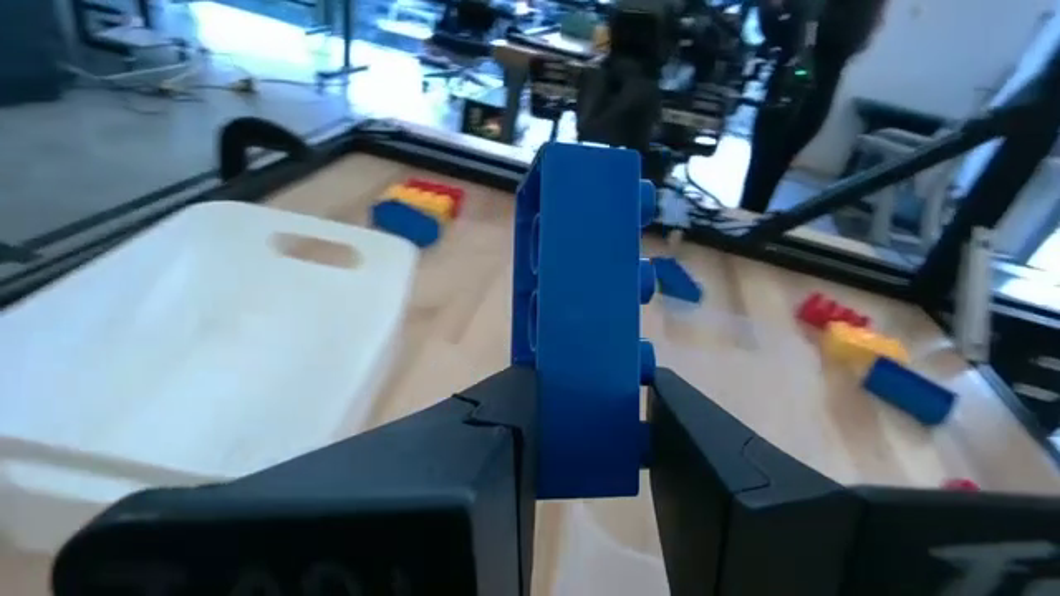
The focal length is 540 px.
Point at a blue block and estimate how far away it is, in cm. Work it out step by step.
Pixel: (580, 280)
Edge pixels: (583, 146), (583, 497)
Size in the image = 497 - 146 = 351 px
Real size ~ 6.6 cm
Depth = focal length * real size / size in the image = 540 * 6.6 / 351 = 10.2 cm
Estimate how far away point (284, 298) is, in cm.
35.6
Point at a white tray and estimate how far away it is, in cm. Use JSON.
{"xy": [196, 356], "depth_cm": 32.8}
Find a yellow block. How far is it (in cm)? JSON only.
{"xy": [852, 345], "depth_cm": 49.6}
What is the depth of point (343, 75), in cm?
391.3
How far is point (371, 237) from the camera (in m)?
0.346
